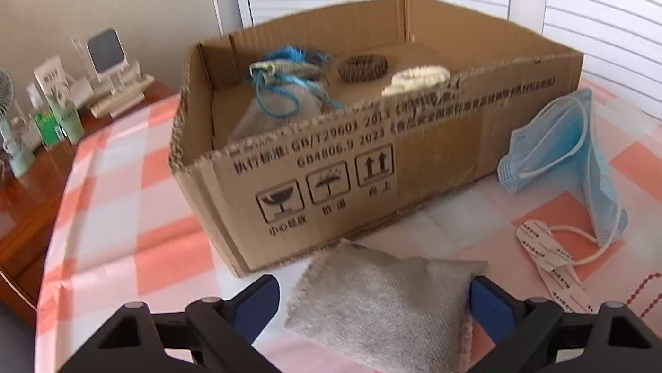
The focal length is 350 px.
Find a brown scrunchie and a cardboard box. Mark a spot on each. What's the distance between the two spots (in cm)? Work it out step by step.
Brown scrunchie: pixel (361, 68), depth ≈ 30.5 cm
Cardboard box: pixel (272, 198), depth ≈ 15.4 cm
Gap across the image ≈ 12.2 cm
Depth gap = 30.5 - 15.4 = 15.1 cm
Straight-line distance = √(gap across the image² + depth gap²) = √(12.2² + 15.1²) = 19.4 cm
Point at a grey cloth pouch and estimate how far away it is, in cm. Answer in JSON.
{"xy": [395, 316], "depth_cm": 13.1}
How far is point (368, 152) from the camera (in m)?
0.163
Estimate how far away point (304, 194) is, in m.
0.161
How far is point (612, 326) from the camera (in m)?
0.076
